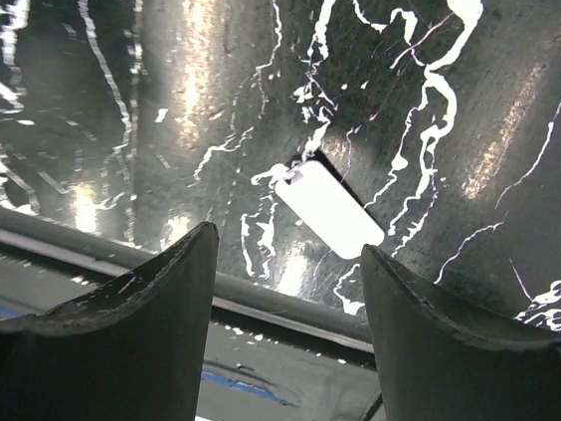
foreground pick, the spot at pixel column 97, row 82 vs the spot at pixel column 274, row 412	The spot at pixel column 97, row 82.
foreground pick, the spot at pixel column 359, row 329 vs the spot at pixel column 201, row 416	The spot at pixel column 359, row 329.
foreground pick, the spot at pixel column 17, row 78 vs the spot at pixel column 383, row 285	The spot at pixel column 383, row 285.
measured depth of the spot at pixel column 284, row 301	0.24 m.
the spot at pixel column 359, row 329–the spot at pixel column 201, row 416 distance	0.17 m.
